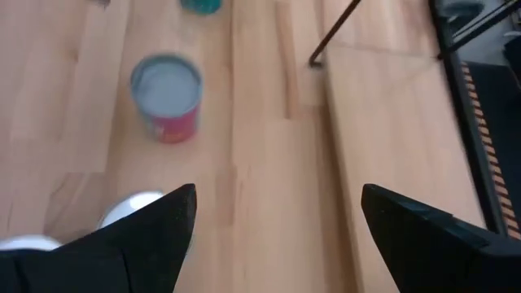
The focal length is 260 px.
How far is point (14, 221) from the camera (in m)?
0.25
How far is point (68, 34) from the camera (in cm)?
31.5
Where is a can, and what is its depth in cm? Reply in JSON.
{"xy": [165, 78], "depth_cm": 25.2}
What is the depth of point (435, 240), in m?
0.07
